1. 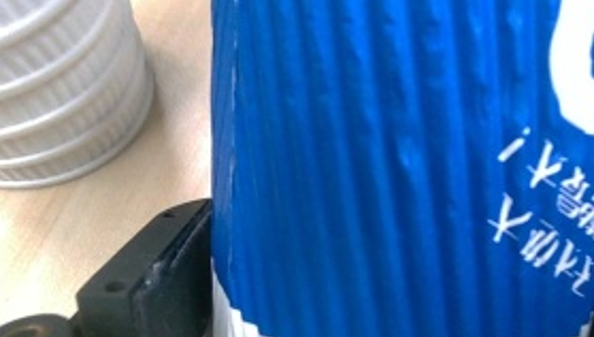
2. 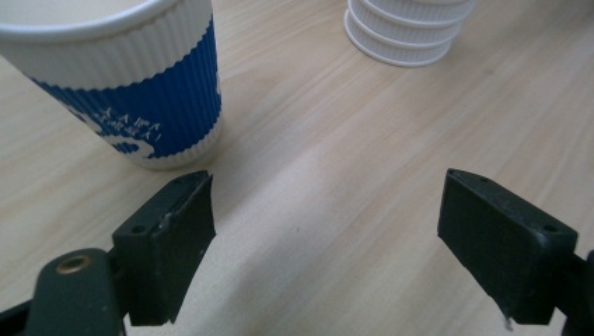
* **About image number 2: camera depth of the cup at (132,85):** 0.100 metres
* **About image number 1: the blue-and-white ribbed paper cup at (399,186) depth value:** 0.049 metres
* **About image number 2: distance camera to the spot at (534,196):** 0.163 metres
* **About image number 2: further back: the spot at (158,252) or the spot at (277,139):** The spot at (277,139)
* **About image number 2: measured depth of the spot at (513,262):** 0.064 metres
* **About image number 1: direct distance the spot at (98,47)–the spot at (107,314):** 0.094 metres
